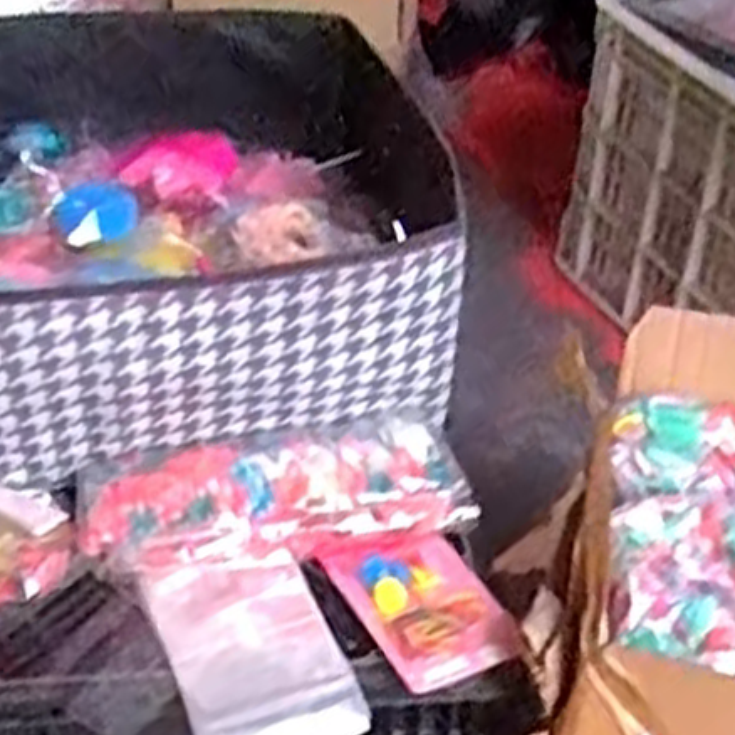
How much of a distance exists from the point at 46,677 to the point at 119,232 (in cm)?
30.1

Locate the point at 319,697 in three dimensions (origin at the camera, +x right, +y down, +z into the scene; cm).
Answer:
(-2.7, 18.5, 70.4)

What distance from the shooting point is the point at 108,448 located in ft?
2.547

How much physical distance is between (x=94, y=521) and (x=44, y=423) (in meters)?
0.068

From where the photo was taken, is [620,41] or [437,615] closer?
[437,615]

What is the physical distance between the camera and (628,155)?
3.874ft

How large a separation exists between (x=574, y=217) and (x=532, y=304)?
9.9cm

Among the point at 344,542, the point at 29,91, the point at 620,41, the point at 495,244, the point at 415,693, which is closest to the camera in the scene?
the point at 415,693

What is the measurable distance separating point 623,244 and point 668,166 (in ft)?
0.372

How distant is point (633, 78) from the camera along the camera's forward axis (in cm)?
113.1

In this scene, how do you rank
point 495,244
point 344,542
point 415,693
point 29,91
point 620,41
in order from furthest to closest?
point 495,244 → point 620,41 → point 29,91 → point 344,542 → point 415,693

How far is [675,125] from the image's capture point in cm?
110.9

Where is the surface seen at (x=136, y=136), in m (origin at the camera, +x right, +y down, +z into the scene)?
(-0.181, -0.181, 0.973)

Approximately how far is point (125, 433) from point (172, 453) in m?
0.037

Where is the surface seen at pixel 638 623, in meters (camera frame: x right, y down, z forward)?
(0.153, 0.145, 0.716)

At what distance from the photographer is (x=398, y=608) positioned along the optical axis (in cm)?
73.8

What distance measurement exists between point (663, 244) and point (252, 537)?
23.46 inches

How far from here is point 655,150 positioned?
45.27 inches

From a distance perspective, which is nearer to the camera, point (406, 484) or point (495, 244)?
point (406, 484)

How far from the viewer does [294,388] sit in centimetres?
77.0

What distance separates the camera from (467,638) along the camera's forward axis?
0.724m

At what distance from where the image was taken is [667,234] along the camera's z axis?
46.17 inches

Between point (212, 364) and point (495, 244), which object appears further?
point (495, 244)
